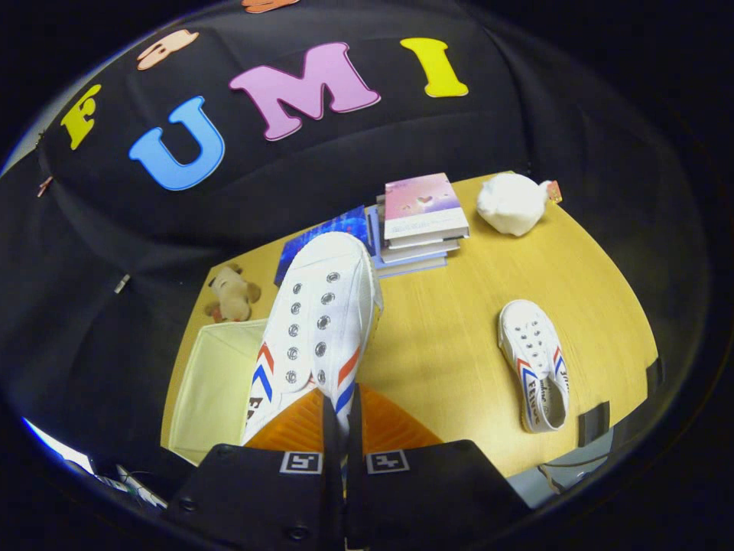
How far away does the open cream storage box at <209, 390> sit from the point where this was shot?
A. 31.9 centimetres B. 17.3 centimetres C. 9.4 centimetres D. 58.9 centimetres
A. 31.9 centimetres

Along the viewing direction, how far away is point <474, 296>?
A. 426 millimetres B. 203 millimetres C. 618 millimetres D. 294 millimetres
A. 426 millimetres

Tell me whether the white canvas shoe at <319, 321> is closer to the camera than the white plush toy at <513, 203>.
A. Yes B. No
A. Yes

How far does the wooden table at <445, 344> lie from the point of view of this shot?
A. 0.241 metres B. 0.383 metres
B. 0.383 metres

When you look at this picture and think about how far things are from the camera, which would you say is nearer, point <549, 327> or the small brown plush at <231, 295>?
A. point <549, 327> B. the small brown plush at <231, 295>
A. point <549, 327>

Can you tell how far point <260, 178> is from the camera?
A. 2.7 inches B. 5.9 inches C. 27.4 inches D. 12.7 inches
C. 27.4 inches

